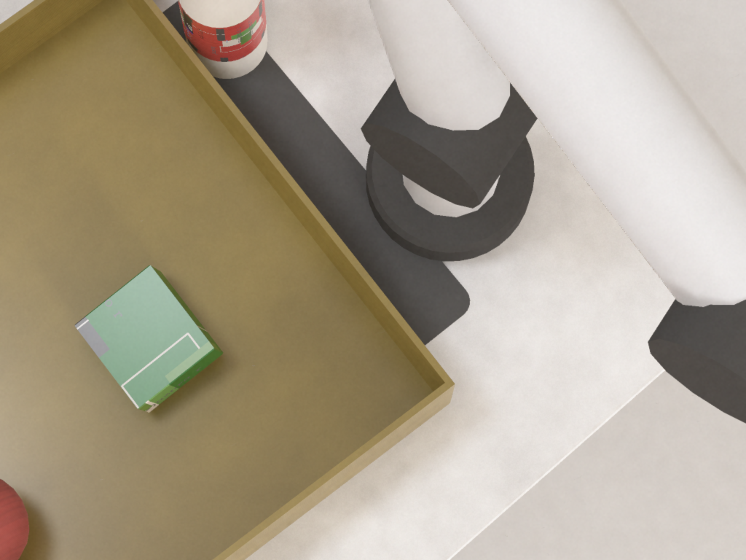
- Seen from the camera, which is farther off, the point at (x=103, y=440) or the point at (x=731, y=504)? Use a full sentence.
- Between the point at (x=103, y=440) and the point at (x=731, y=504), the object deeper in the scene is the point at (x=731, y=504).
- In this picture, how far from the camera is the box @ (x=148, y=339)? Tell me briefly.
- The box @ (x=148, y=339) appears at a camera distance of 1.67 metres.
- Compared with the point at (x=397, y=318), is the point at (x=602, y=20) farther from the camera?
- no
